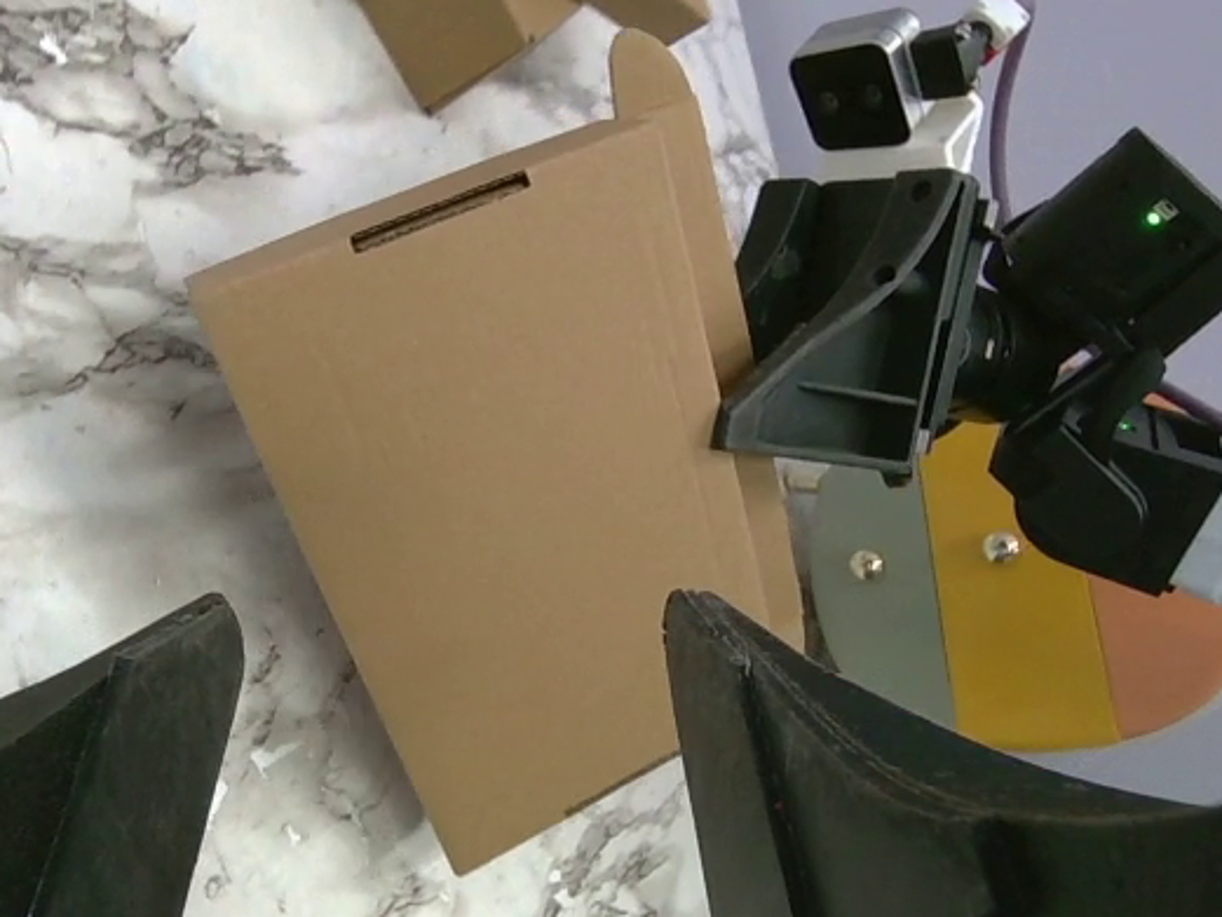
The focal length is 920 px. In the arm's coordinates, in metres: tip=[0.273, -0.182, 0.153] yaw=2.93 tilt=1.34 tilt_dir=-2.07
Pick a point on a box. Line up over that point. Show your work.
Box: at (489, 439)
Spot straight below the gripper: (46, 689)
Gap right in the image ≈ 0.069 m
Gap up in the image ≈ 0.065 m
Image right, in the arm's axes = (cos(yaw), sin(yaw)) = (cos(2.93), sin(2.93)) = (-0.978, 0.210)
Image up, in the arm's axes = (-sin(yaw), cos(yaw)) = (-0.210, -0.978)
Move = gap right * image right + gap up * image up = 0.069 * (-0.978, 0.210) + 0.065 * (-0.210, -0.978) = (-0.081, -0.049) m
New position = tip + move = (0.273, -0.182) + (-0.081, -0.049) = (0.192, -0.231) m
Distance to move = sqrt((-0.081)^2 + (-0.049)^2) = 0.095 m
Lined up before moving (within 0.02 m)? 0.095 >= 0.02, so no
